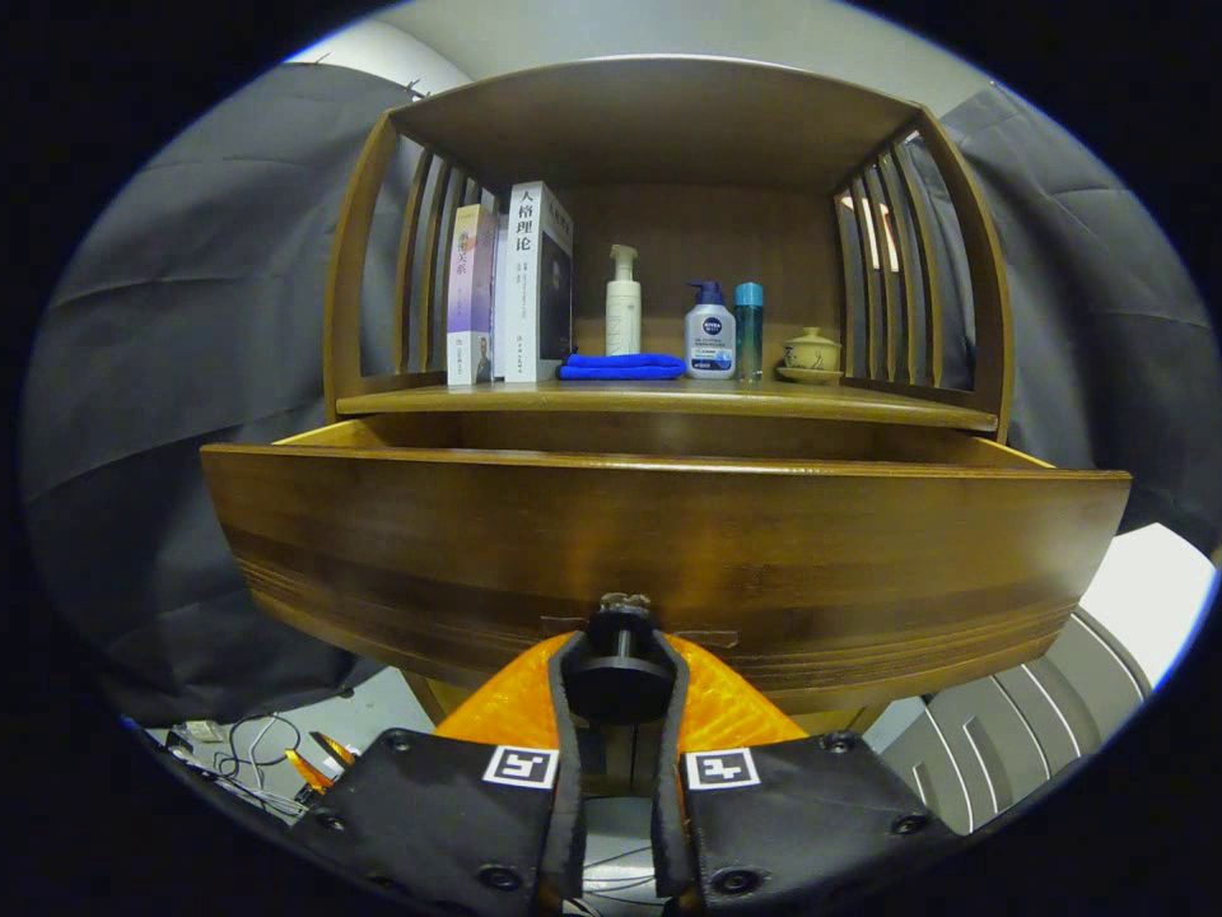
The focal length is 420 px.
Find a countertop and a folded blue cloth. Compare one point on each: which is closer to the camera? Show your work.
Countertop: at (900, 404), depth ≈ 24.6 cm
Folded blue cloth: at (621, 368), depth ≈ 43.0 cm
Comparison: 24.6 < 43.0
Closer to the camera: countertop
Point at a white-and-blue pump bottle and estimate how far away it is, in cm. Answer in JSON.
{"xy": [712, 331], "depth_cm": 45.7}
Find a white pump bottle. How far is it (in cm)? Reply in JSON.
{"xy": [624, 302], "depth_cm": 46.2}
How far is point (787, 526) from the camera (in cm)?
13.6
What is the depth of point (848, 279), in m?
0.475
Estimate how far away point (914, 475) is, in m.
0.125
